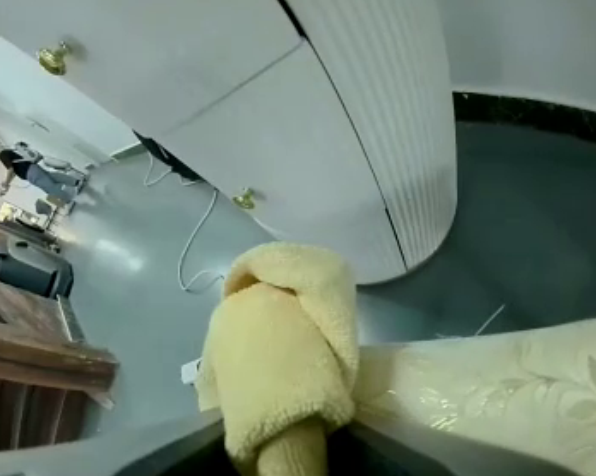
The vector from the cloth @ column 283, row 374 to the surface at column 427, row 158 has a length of 31.8 centimeters.
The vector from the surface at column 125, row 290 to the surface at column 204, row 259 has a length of 57.9 centimeters.
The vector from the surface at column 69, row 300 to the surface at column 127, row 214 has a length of 89.5 centimeters.
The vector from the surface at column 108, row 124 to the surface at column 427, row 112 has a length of 220.7 centimeters.
